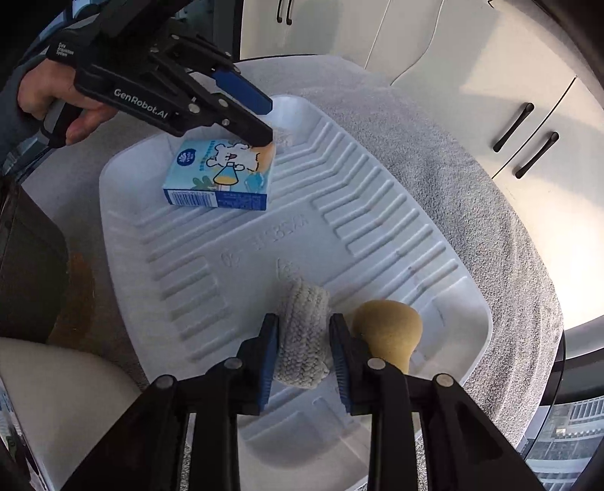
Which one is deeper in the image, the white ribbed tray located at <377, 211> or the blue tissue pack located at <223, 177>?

That would be the white ribbed tray.

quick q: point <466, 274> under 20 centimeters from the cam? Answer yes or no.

Yes

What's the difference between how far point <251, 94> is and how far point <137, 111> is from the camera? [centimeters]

7.9 centimeters, approximately.

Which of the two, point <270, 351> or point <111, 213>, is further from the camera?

Point <111, 213>, it's more distant.

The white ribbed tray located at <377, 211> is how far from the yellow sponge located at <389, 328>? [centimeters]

It comes to 9.9 centimeters.

